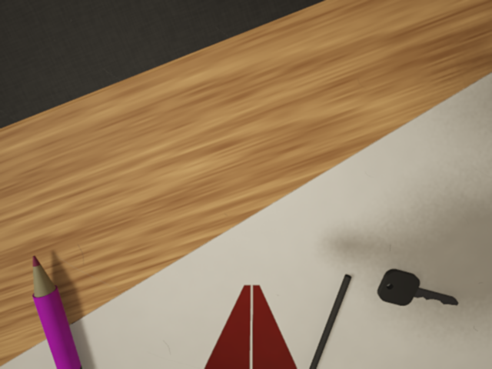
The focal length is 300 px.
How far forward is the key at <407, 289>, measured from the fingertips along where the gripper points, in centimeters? 5.8 centimeters
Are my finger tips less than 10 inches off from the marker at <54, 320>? yes
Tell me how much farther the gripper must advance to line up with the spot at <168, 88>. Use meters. 0.061 meters
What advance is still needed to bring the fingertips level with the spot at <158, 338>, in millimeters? 55 millimeters
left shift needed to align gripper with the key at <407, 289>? no
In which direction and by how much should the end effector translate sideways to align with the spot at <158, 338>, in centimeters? 6.2 centimeters left
